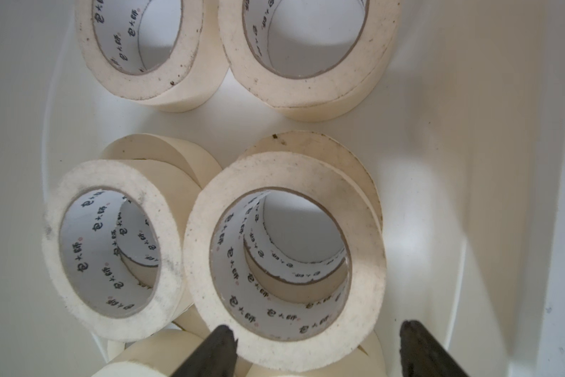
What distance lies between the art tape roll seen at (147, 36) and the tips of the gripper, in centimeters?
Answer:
25
